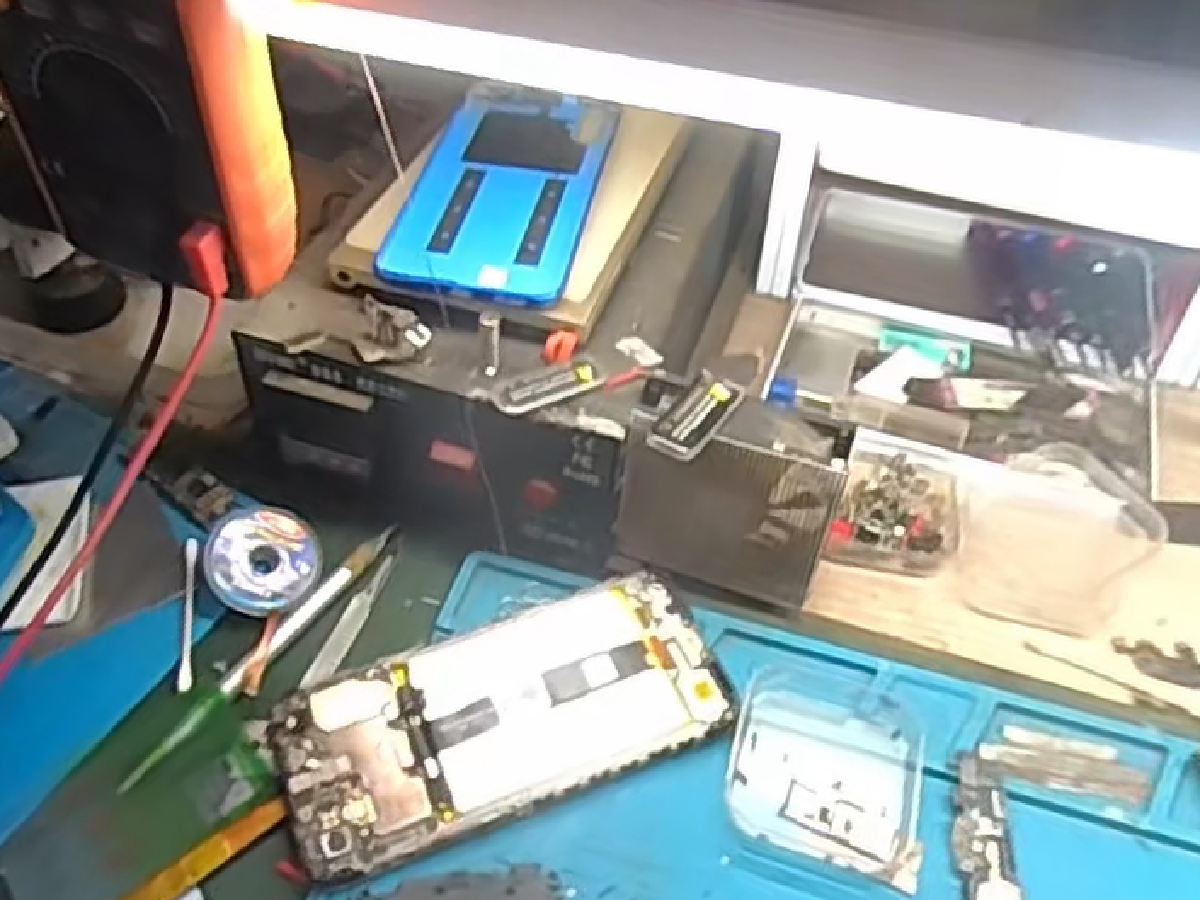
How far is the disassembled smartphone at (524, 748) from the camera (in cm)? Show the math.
Edge pixels: (285, 807), (704, 640)
Actual size across the line of sight ≈ 16.6 cm
Size in pixels = √((704 − 285)² + (807 − 640)²) = 451 px
Focal length ≈ 1080 px
Distance = focal length × actual size / size in pixels = 1080 × 16.6 / 451 = 39.8 cm
